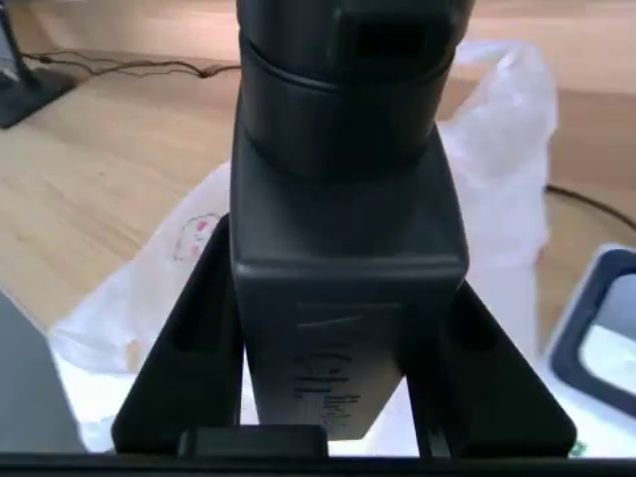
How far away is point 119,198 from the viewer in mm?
574

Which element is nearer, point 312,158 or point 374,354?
point 312,158

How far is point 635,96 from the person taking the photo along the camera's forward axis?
43.8 centimetres

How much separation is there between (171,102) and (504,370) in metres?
0.80

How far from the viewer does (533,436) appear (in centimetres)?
6.8

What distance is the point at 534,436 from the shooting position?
0.224ft

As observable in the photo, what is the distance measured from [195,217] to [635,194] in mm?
359

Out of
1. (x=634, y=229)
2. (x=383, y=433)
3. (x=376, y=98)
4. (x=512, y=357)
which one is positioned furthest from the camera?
(x=634, y=229)

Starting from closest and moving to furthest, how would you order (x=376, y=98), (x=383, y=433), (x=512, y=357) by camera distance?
(x=376, y=98) < (x=512, y=357) < (x=383, y=433)

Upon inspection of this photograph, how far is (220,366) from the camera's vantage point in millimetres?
75

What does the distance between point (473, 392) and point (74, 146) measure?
0.84 m

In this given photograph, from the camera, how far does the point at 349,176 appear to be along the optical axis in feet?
0.23

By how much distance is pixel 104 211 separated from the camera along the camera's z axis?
0.56 meters

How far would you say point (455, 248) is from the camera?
0.228ft

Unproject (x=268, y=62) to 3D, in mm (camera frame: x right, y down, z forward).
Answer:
(-7, -25, 60)

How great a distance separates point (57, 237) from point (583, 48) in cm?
64.4

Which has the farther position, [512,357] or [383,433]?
[383,433]

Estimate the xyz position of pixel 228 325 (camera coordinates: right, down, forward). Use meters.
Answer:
(-0.018, 0.017, 0.083)

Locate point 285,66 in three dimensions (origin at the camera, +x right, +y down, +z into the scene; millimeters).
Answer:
(-5, -24, 59)

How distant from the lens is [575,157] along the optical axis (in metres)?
0.40

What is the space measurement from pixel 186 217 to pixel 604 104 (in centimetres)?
41.7

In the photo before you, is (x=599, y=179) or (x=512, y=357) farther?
(x=599, y=179)

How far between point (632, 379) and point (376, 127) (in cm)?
21.4
